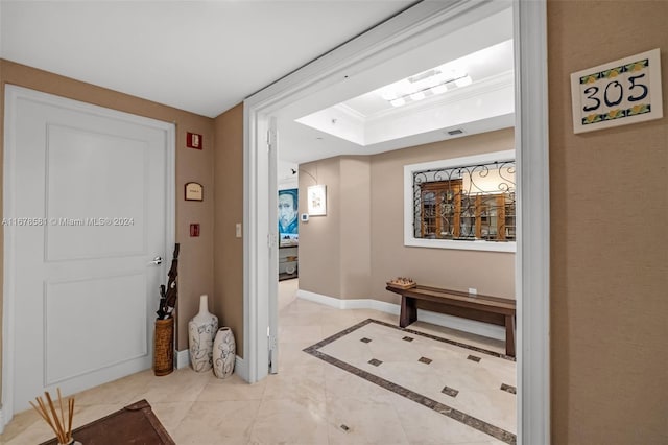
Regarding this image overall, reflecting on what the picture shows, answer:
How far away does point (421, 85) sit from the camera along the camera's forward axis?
2.66 metres

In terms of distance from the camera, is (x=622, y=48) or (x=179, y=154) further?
(x=179, y=154)

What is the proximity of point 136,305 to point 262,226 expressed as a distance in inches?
51.7

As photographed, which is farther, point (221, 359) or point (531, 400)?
point (221, 359)

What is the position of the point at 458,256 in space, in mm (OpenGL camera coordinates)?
(1543, -420, -3389)

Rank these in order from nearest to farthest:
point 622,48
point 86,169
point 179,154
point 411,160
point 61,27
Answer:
point 622,48 → point 61,27 → point 86,169 → point 179,154 → point 411,160

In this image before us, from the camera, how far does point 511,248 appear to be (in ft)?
9.89

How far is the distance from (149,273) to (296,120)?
1.99 m

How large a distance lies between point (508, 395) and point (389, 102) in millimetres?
2909

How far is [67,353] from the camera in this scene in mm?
2051

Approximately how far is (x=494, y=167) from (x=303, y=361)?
9.73ft

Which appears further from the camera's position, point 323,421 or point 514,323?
point 514,323

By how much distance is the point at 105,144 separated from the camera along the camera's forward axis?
2211 mm

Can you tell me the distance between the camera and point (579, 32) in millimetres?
935

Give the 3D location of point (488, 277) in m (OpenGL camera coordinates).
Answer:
(1.79, -0.63, -3.17)

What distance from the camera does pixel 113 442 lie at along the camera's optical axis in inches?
33.9

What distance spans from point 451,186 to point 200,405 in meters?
3.41

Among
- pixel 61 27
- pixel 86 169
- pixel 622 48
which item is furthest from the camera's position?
pixel 86 169

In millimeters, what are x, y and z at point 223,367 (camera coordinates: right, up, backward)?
(-924, -1213, -2299)

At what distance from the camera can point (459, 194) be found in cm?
346

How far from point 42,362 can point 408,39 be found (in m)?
3.17

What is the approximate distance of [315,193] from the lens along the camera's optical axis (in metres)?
4.49

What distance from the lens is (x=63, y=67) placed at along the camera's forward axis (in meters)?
1.86
